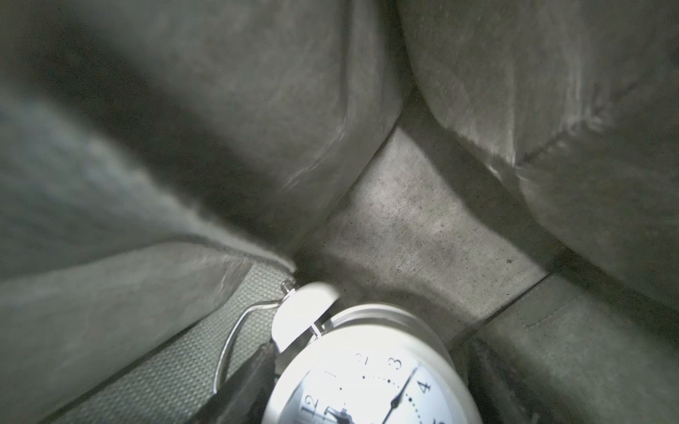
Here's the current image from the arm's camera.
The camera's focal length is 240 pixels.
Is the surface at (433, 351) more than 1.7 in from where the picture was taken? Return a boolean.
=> True
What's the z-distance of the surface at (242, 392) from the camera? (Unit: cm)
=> 7 cm.
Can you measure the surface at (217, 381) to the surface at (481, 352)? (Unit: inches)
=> 5 in.
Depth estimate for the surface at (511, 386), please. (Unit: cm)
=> 6 cm.
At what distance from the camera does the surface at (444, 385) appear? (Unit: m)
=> 0.07 m.
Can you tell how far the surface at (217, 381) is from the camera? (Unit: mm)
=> 115 mm.
